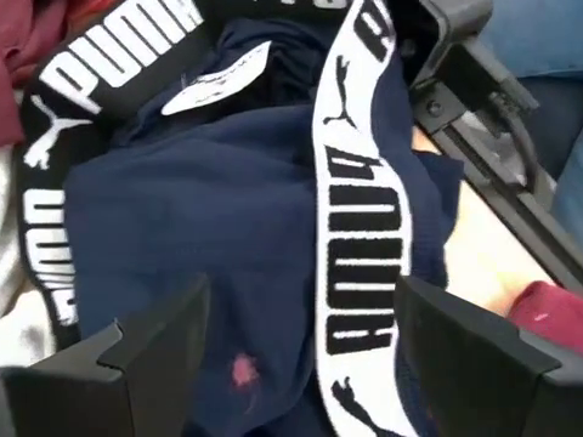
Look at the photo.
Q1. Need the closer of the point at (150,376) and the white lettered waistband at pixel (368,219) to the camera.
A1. The point at (150,376).

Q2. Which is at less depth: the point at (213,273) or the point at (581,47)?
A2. The point at (213,273).

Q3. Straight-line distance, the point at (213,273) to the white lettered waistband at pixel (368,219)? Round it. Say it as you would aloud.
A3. Two inches.

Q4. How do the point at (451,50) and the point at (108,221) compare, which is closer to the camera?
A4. The point at (108,221).

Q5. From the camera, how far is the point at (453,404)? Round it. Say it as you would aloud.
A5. Three inches.

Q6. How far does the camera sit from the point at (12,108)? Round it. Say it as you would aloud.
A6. Six inches.

